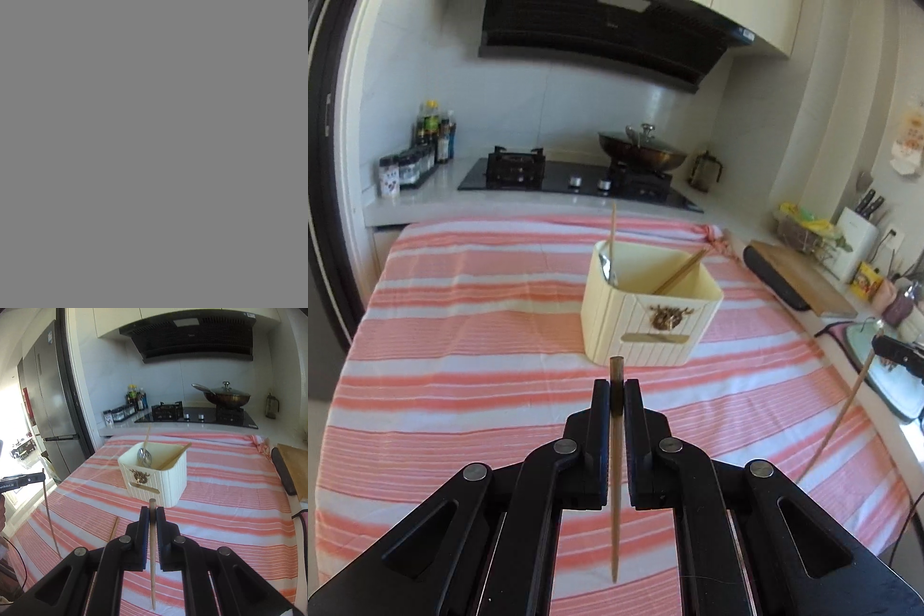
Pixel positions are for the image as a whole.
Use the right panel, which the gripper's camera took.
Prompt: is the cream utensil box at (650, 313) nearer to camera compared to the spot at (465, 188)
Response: yes

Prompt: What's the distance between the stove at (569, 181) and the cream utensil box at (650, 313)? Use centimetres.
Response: ~59.6 cm

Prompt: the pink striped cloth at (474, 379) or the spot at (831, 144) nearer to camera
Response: Pretty sure it's the pink striped cloth at (474, 379).

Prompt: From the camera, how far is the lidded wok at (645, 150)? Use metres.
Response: 0.786 m, roughly.

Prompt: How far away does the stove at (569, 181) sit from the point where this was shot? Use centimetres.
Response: It's about 77.2 cm away.

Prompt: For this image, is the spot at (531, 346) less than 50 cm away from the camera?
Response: yes

